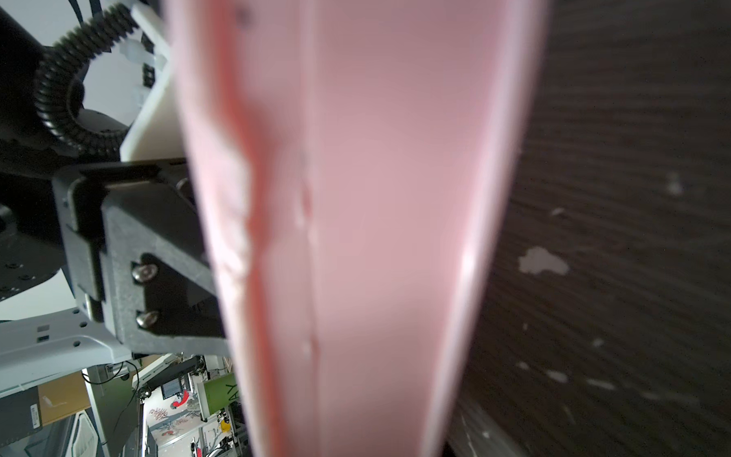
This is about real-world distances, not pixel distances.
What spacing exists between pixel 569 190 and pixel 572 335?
1.26 inches

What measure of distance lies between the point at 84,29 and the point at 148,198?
8.0 cm

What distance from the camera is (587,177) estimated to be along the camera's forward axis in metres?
0.059

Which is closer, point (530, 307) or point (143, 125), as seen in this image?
point (530, 307)

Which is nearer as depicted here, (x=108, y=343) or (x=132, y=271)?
(x=132, y=271)

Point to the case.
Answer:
(376, 236)

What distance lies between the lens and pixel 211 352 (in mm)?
104

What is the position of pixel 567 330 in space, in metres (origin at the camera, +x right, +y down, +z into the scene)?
(0.048, 0.023, 0.068)

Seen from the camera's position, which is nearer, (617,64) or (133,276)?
(617,64)

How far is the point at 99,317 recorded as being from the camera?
0.113 meters

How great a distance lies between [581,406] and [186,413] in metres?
0.101

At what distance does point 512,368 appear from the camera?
82 mm

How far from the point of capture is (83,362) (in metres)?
0.291

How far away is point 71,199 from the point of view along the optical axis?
9.2cm

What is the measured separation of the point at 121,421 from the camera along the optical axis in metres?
0.750

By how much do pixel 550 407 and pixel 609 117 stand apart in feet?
0.219

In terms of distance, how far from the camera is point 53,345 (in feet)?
0.866

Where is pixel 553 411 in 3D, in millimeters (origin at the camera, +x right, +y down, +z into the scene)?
(49, 44, 74)
